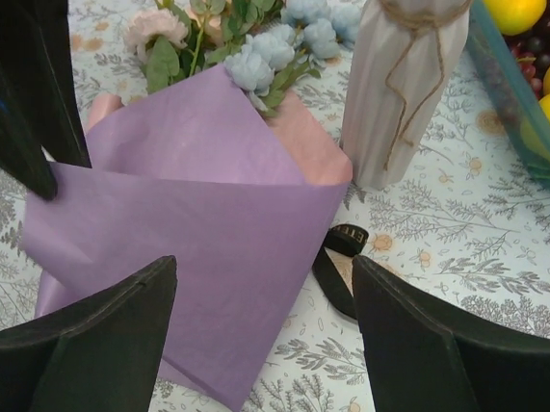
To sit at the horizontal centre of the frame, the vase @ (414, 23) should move left.
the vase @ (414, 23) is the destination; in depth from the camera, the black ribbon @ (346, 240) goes closer
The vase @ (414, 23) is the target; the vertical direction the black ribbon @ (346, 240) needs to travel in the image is up.
